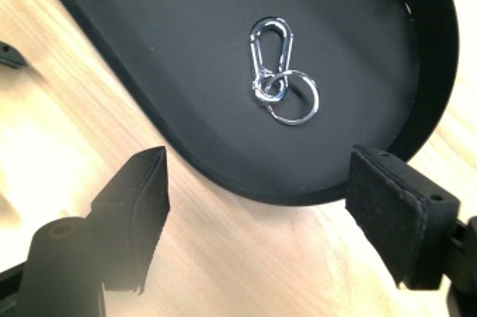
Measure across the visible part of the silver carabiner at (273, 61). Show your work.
Physical size: about 2.0 cm
Edge pixels: (253, 61), (288, 61)
Size in pixels = 288 - 253 = 35 px
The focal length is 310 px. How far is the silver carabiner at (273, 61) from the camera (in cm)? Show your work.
Distance = focal length * physical size / size in pixels = 310 * 2.0 / 35 = 17.7 cm
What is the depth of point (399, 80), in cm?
17.0
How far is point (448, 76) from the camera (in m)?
0.144
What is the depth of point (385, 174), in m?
0.080
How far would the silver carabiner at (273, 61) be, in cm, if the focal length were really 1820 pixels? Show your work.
Distance = focal length * physical size / size in pixels = 1820 * 2.0 / 35 = 104.0 cm
